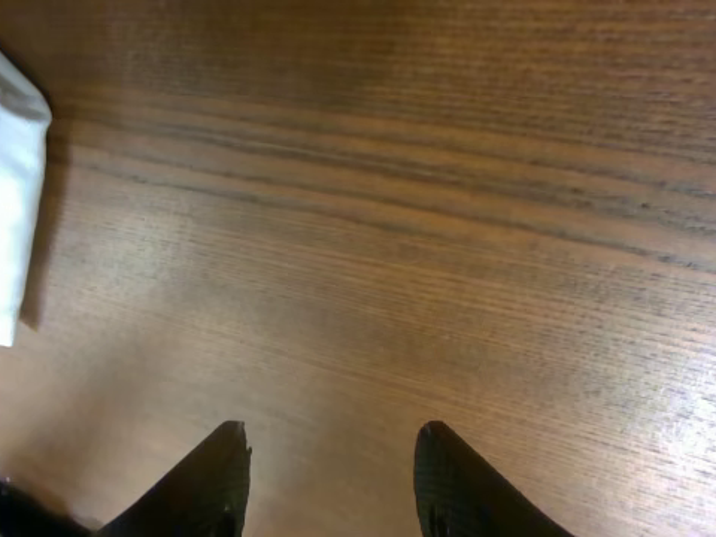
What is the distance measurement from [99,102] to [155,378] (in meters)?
0.145

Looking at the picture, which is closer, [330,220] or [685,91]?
[685,91]

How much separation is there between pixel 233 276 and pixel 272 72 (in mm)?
87

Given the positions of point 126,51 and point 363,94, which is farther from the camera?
point 126,51

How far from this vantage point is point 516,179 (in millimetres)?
149

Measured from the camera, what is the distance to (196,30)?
0.543 feet

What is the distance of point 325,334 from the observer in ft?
0.662

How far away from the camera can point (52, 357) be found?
0.952 ft

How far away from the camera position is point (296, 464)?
245 millimetres

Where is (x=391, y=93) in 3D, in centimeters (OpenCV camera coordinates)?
(1.0, -5.5, 15.1)

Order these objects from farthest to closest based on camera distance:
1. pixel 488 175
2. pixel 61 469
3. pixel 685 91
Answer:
pixel 61 469 → pixel 488 175 → pixel 685 91

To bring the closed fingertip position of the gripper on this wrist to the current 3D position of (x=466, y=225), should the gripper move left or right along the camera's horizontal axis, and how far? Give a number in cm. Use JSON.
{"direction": "right", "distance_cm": 4.1}

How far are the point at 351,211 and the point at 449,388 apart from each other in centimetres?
7.9

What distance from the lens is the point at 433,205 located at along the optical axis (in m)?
0.162

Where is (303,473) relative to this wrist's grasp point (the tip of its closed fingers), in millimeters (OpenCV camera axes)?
(-22, 70, 151)

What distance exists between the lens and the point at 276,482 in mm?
258

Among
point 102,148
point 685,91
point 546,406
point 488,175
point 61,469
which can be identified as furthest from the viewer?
point 61,469

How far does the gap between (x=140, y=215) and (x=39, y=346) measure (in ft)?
0.486

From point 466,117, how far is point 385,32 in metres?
0.035

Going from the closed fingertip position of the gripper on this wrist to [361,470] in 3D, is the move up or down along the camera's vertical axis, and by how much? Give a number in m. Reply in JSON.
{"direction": "down", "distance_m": 0.061}

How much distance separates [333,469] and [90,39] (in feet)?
0.710

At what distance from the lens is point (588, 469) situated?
0.599ft

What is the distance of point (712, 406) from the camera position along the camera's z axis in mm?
157

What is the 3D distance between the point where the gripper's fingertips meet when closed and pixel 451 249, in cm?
9.0

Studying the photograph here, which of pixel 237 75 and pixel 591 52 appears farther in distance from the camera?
pixel 237 75

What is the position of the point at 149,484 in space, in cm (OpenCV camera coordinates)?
(-13.8, 14.3, 31.3)

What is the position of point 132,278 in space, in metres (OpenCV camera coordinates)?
(-0.111, 0.005, 0.232)
